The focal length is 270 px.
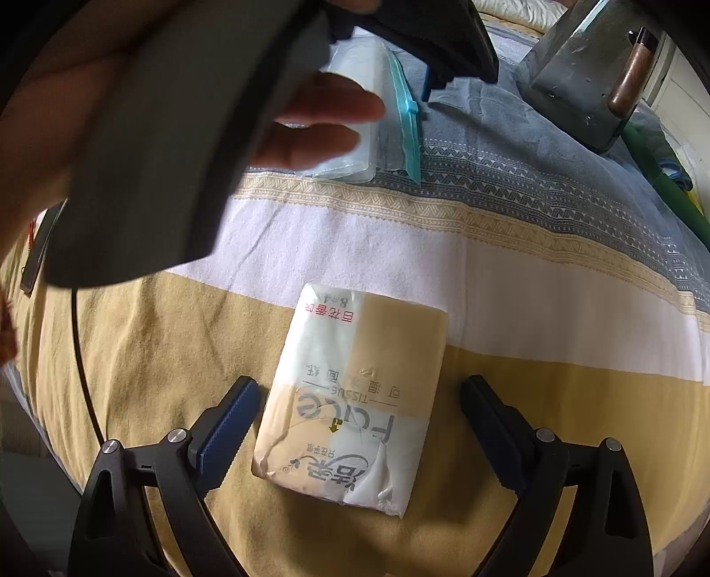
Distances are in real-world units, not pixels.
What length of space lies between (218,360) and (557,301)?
7.29 inches

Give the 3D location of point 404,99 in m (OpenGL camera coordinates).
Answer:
(0.038, 0.167, -0.177)

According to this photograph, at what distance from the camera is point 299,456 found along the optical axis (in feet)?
0.298

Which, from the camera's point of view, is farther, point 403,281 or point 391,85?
point 391,85

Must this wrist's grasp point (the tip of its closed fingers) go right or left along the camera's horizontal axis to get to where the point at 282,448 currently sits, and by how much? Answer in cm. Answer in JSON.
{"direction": "left", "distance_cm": 3.0}

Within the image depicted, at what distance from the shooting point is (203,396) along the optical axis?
0.397 feet

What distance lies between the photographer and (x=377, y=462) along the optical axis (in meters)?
0.089

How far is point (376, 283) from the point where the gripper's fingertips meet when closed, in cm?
4.7

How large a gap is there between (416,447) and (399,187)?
0.137 m

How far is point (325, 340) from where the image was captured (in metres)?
0.104

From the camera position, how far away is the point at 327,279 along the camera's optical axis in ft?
0.443

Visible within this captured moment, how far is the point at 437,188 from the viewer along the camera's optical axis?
0.152 m

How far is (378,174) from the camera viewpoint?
0.517ft

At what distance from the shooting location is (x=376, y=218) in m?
0.145

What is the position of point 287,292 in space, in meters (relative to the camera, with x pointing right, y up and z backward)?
(-0.035, 0.006, -0.136)

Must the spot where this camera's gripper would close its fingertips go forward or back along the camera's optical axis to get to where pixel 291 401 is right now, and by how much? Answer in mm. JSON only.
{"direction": "back", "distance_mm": 32}

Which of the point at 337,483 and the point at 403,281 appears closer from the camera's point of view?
the point at 337,483

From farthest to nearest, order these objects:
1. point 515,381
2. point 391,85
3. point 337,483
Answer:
point 391,85
point 515,381
point 337,483

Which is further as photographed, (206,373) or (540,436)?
(206,373)

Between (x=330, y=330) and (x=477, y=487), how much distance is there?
0.101 metres

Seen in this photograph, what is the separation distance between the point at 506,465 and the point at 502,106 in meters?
0.286

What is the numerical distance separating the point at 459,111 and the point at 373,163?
0.373 ft

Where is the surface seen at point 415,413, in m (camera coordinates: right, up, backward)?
(0.021, -0.040, -0.094)

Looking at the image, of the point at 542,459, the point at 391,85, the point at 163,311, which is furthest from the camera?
the point at 391,85

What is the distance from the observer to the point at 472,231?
141mm

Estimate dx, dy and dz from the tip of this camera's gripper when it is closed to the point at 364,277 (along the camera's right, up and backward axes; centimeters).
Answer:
(0.2, 5.0, -0.4)

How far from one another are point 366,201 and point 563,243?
130 millimetres
